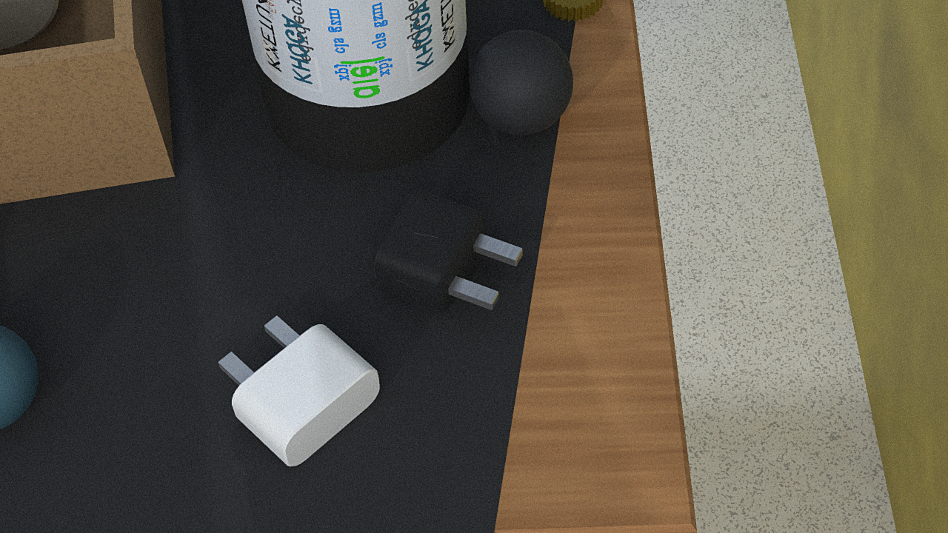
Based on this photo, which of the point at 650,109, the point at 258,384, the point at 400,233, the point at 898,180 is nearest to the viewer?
the point at 258,384

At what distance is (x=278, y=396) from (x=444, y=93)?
0.485 feet

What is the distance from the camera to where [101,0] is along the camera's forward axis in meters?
0.65

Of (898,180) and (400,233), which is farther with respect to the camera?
(898,180)

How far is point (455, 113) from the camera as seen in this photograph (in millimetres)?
593

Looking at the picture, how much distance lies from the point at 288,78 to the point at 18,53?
0.10 m

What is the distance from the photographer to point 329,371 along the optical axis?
507 millimetres

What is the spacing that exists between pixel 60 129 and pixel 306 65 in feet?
0.33

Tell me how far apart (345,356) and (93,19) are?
9.10 inches

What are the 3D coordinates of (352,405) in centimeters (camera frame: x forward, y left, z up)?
(51.3, 4.4, -5.0)

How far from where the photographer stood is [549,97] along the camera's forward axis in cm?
57.0

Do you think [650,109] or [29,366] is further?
[650,109]

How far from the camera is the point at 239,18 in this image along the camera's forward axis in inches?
25.34

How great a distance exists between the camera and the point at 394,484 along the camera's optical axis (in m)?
0.51

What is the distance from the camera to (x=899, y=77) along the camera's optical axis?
117.2 cm

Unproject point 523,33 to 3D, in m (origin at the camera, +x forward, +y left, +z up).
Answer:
(0.576, -0.020, 0.094)

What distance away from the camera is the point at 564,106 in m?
0.58
